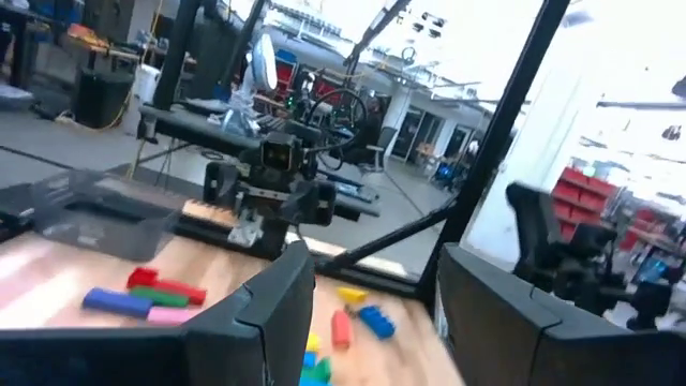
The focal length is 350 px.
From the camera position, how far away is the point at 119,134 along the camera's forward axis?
390.7cm

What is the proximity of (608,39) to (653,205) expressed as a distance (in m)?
1.761

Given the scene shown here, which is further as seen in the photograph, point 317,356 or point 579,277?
point 579,277

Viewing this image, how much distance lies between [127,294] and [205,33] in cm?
89.9

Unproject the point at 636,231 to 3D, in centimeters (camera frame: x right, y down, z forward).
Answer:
(281.0, 33.6, 332.5)

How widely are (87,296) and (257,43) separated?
0.860m

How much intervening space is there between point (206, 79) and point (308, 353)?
103.6 centimetres

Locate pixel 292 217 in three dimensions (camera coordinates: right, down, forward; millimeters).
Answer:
(-69, 27, 445)

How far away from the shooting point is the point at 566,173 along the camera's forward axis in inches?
149.26

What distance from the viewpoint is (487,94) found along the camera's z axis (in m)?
4.737

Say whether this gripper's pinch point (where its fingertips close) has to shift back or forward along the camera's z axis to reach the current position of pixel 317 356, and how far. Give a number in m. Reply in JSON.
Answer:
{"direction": "forward", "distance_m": 0.394}

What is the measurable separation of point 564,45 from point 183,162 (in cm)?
421.8

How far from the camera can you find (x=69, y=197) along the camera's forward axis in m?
0.589

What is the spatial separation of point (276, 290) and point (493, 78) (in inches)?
208.24

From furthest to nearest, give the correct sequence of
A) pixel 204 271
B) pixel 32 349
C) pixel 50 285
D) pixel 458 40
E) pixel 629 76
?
pixel 458 40
pixel 629 76
pixel 204 271
pixel 50 285
pixel 32 349

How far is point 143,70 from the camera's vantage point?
4.077 meters

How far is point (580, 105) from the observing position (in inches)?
145.15

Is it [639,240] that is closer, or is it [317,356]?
[317,356]

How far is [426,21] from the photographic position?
458.7cm

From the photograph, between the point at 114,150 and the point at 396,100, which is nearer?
the point at 114,150

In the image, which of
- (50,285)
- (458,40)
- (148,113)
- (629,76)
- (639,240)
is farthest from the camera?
(458,40)

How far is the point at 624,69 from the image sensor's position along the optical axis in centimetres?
370.0

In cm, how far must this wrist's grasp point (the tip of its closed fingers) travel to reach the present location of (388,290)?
68.9

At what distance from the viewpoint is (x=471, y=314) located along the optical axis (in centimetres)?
8.2

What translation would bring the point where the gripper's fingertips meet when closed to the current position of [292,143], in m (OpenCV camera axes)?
(-0.086, -0.094, 0.383)

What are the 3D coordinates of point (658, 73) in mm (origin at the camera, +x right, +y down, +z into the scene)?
(3337, -1311, 3670)

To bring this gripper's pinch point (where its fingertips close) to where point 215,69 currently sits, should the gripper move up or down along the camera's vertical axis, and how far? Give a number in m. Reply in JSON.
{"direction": "up", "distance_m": 0.468}
